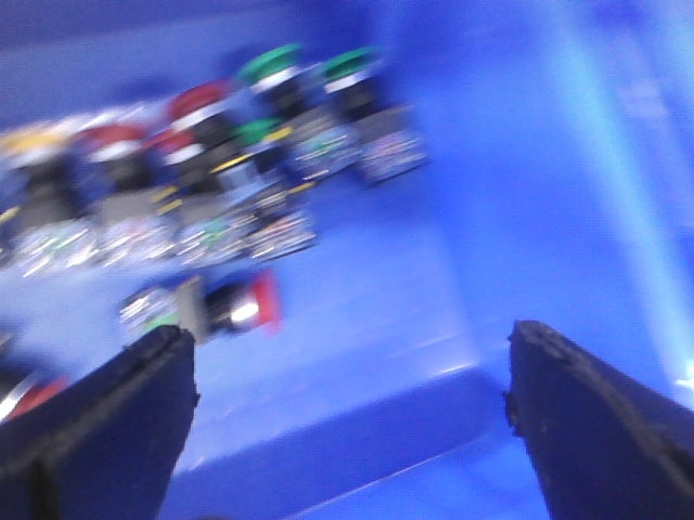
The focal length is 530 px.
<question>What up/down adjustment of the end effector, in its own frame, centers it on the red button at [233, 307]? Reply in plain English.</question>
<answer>You'd move 6.4 centimetres down.</answer>
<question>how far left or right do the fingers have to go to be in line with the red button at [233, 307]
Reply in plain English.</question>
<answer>5.9 centimetres left or so.</answer>
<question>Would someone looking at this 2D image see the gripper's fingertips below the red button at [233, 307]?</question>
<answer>Yes.</answer>
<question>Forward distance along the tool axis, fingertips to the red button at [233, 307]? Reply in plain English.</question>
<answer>Around 16.1 centimetres forward.</answer>
